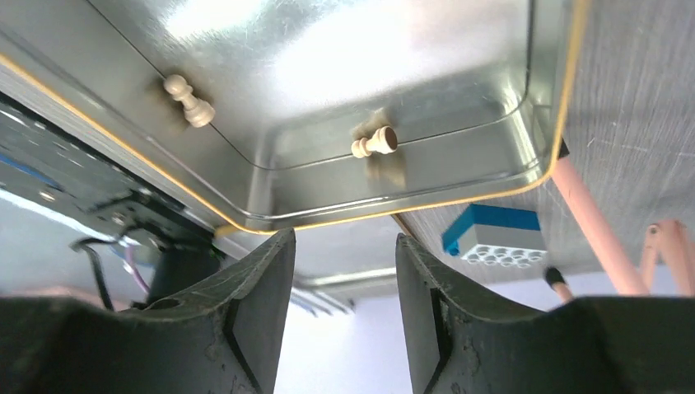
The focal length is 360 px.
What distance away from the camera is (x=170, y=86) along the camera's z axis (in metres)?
0.19

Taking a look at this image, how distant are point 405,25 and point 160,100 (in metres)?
0.13

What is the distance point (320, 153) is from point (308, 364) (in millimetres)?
473

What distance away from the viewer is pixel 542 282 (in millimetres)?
461

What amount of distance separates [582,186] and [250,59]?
19.9cm

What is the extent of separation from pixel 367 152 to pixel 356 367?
443 mm

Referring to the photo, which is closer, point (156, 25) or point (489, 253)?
point (156, 25)

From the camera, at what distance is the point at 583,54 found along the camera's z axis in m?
0.18

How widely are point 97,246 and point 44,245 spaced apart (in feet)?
0.21

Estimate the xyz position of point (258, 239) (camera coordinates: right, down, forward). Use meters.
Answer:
(-0.093, 0.044, 0.373)

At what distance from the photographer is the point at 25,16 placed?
0.13 metres

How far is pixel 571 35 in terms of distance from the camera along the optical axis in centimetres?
11.0

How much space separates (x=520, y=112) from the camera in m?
0.21

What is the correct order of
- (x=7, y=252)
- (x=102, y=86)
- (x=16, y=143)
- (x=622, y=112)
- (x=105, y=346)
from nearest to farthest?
(x=105, y=346) < (x=102, y=86) < (x=622, y=112) < (x=16, y=143) < (x=7, y=252)

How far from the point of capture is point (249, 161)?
255mm

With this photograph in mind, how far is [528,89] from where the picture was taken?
0.20m

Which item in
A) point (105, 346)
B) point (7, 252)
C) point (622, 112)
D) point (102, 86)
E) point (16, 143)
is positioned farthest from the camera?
point (7, 252)

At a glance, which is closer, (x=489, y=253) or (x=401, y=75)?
(x=401, y=75)

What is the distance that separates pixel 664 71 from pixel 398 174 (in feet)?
0.50

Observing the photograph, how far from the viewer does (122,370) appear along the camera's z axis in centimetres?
4.3

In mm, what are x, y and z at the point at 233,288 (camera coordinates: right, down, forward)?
(-27, 22, 85)

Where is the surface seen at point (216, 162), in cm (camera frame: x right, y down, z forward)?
(-8.0, -2.1, 22.0)

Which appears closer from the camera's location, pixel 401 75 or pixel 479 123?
pixel 401 75
